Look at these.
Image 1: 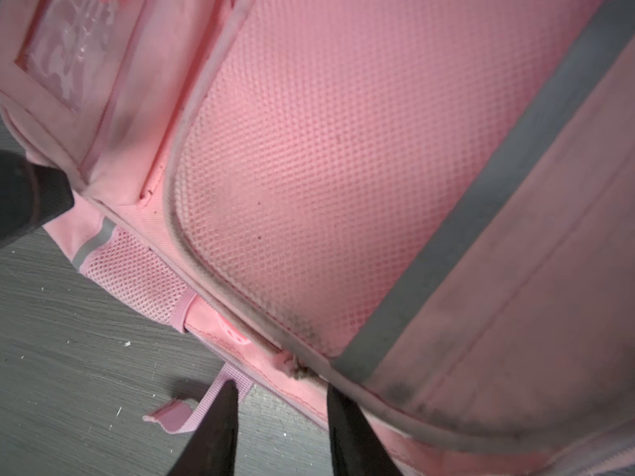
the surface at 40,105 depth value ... 11.4 cm
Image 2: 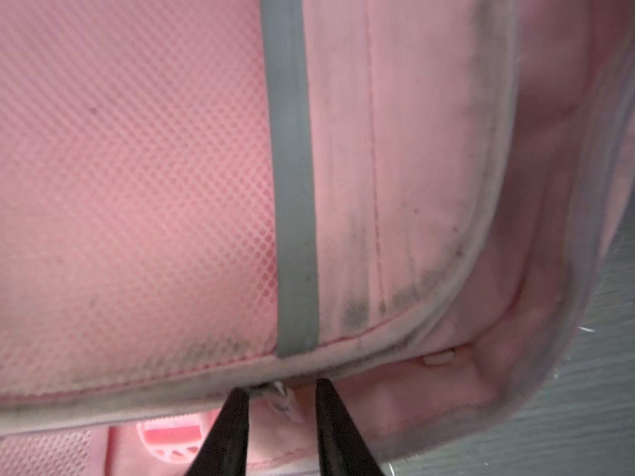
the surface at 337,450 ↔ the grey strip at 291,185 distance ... 6.2 cm
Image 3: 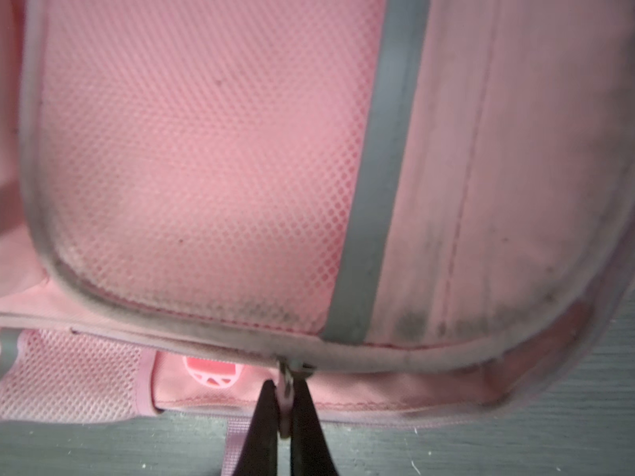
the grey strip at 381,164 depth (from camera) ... 6.7 cm
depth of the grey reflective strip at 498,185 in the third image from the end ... 7.9 cm
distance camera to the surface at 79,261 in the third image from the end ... 15.0 cm
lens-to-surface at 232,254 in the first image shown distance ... 9.7 cm
